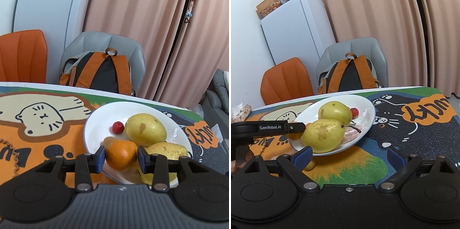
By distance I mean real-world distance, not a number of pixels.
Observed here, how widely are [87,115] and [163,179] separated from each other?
0.822 feet

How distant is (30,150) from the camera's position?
19.1 centimetres

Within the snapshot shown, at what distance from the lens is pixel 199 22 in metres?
0.985

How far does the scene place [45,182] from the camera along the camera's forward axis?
0.058 m

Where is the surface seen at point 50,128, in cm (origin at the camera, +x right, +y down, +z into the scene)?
(-13.0, 2.7, 24.2)

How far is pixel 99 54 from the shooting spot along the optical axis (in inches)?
24.75

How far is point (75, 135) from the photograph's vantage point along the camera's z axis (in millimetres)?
243

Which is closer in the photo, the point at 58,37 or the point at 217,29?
the point at 58,37

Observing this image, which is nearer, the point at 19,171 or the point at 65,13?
the point at 19,171

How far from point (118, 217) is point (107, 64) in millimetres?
642

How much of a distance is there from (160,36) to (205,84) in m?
1.020

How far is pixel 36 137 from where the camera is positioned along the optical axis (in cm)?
21.6

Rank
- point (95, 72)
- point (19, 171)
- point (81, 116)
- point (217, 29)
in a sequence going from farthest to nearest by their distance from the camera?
point (217, 29)
point (95, 72)
point (81, 116)
point (19, 171)

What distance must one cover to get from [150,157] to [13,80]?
1.008 m

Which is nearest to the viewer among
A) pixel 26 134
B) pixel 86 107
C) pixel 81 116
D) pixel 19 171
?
pixel 19 171

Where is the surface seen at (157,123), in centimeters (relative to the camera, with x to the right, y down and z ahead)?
(7.5, 1.5, 22.2)

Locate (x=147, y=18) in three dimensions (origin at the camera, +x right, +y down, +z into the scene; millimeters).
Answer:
(315, -989, 1047)

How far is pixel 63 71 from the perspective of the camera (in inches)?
24.15

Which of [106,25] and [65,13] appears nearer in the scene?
[65,13]

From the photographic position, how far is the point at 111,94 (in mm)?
395

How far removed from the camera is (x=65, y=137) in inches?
9.20

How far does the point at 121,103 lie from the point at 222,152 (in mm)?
340

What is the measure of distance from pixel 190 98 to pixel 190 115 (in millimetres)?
1552
